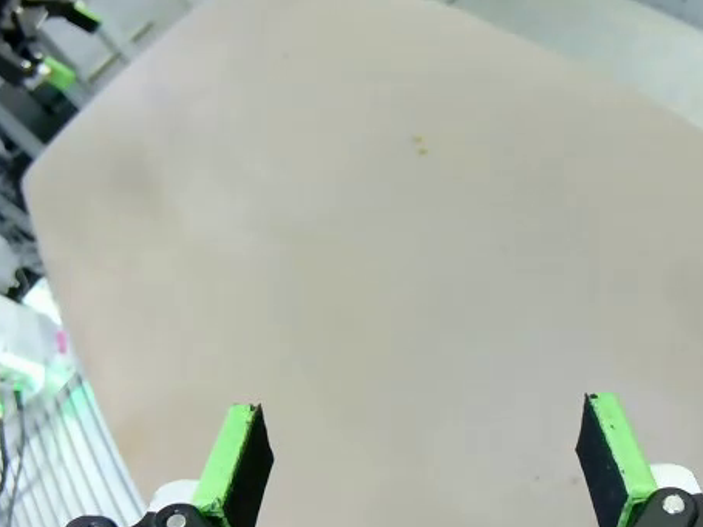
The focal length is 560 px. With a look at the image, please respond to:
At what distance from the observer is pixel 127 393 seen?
21.17 inches

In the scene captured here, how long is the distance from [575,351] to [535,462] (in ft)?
0.29

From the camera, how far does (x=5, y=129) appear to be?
1.84 m

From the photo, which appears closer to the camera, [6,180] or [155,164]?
[155,164]

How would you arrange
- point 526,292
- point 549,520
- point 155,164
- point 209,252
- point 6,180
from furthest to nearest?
point 6,180, point 155,164, point 209,252, point 526,292, point 549,520

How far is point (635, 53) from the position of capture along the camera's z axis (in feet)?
5.16

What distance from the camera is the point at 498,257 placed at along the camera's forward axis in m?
0.45

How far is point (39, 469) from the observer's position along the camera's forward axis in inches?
28.58

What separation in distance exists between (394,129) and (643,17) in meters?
1.59

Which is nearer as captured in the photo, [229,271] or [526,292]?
[526,292]

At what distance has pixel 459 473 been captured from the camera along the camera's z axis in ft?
1.25

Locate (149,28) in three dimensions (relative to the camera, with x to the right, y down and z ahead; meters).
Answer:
(-1.222, -1.391, 3.019)

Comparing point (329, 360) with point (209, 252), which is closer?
point (329, 360)

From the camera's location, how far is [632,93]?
473mm

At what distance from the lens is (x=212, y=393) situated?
0.50 metres

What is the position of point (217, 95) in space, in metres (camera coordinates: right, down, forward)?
(-0.182, -0.225, 0.721)

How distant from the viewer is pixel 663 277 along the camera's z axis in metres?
0.39

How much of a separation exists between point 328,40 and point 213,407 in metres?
0.47

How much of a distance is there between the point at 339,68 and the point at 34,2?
1.186 ft

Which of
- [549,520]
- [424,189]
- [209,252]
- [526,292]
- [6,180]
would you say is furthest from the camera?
[6,180]

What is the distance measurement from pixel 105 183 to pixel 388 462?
0.56 metres

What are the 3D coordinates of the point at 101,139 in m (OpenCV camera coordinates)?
(-0.386, -0.188, 0.795)
